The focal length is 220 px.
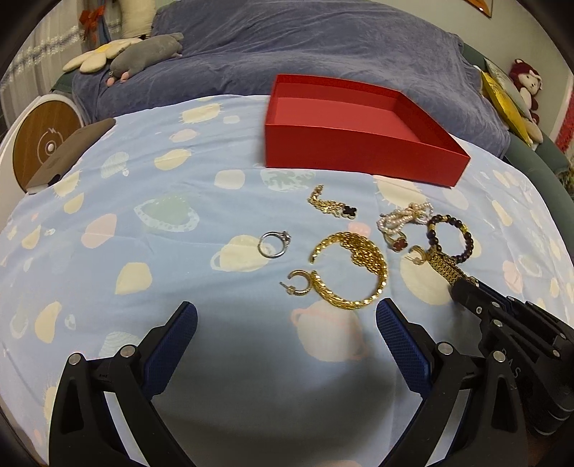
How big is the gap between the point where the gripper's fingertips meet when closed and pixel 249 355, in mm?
41

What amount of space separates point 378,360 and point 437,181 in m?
0.219

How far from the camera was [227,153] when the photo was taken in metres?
0.227

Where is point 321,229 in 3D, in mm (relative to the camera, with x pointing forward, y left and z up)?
(173, -26, 9)

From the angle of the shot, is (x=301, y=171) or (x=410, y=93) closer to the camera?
(x=301, y=171)

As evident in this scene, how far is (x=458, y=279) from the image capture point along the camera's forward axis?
13.7 centimetres

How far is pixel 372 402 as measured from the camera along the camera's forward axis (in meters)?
0.100

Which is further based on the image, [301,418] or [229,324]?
[229,324]

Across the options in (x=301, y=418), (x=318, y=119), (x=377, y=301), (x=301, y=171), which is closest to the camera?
(x=301, y=418)

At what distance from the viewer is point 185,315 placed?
0.097 meters

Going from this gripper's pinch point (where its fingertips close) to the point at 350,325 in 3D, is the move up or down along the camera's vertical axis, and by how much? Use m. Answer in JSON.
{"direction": "down", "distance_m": 0.018}

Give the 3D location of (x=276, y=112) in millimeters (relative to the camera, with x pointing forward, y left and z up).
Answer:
(300, 19, 197)

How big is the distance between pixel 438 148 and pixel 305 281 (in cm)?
19.8

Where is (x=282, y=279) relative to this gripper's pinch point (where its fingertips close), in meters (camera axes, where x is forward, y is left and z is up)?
(0.016, 0.003, 0.010)

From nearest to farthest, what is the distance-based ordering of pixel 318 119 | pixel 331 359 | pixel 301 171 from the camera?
pixel 331 359, pixel 301 171, pixel 318 119

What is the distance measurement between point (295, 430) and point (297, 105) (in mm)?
412

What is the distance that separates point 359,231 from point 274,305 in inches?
3.57

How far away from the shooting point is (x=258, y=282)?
0.144m

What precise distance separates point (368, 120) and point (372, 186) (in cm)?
18.2

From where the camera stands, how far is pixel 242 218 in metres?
0.174

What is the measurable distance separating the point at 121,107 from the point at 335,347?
3.712 feet

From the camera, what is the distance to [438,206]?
20.4 cm

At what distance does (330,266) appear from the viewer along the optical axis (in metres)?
0.155

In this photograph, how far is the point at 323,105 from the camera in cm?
33.3

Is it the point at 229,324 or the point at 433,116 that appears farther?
the point at 433,116

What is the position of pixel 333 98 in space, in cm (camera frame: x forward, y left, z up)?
(34.8, -8.4, 26.8)

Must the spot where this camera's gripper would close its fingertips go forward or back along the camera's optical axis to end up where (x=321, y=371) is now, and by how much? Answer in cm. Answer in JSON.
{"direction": "back", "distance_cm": 1.9}
